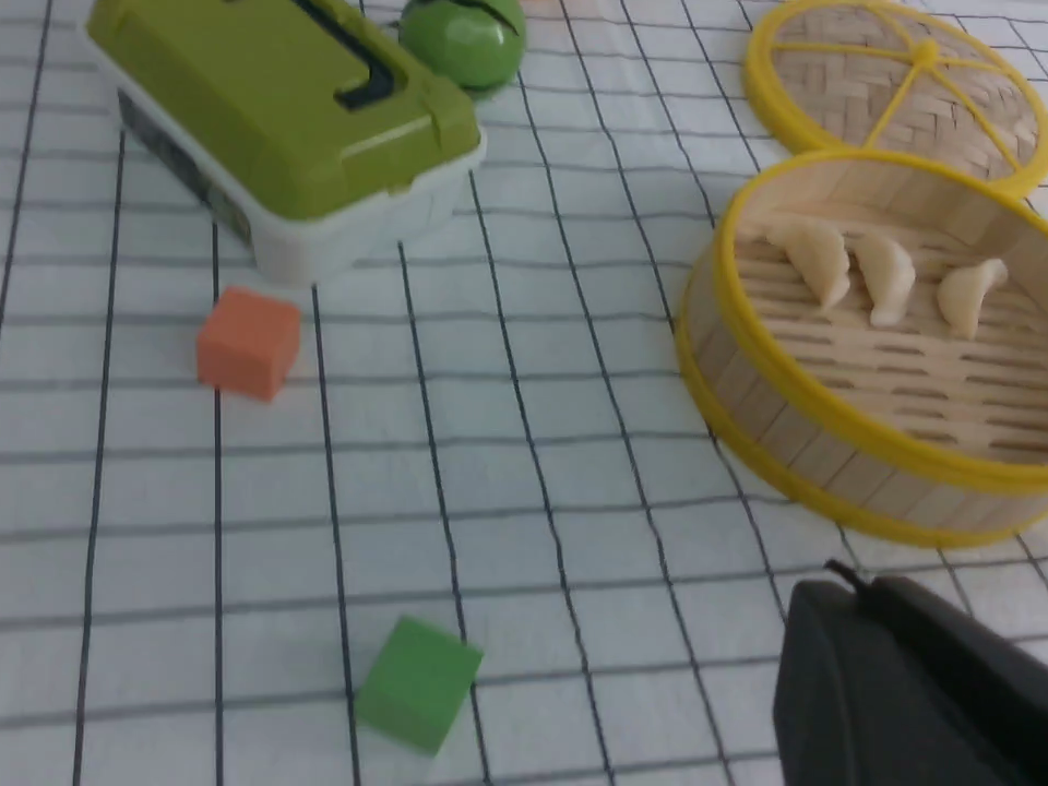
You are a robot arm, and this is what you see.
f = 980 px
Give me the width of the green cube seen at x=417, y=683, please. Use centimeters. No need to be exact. My estimate is 4 centimeters.
